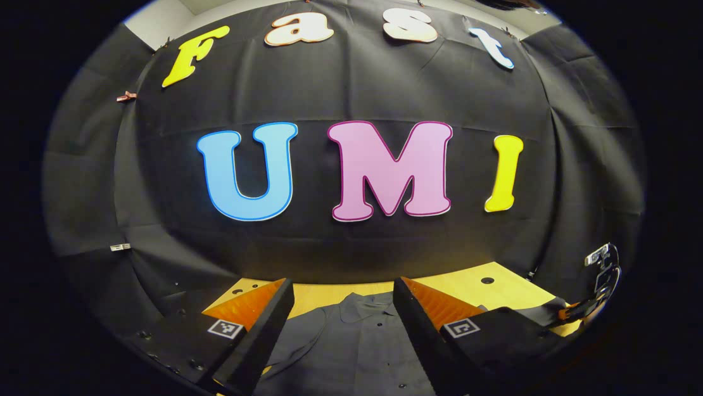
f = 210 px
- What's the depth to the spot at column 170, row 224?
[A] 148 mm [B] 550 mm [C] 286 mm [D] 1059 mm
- B
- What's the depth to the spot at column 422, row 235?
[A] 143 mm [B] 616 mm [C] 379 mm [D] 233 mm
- B
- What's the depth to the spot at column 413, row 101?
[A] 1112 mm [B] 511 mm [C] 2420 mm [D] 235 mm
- B
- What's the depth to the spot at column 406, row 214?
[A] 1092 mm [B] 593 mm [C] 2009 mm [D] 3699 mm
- B
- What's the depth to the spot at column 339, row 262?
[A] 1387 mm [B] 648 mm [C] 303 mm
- B
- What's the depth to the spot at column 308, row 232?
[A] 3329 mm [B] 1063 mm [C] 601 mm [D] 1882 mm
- C
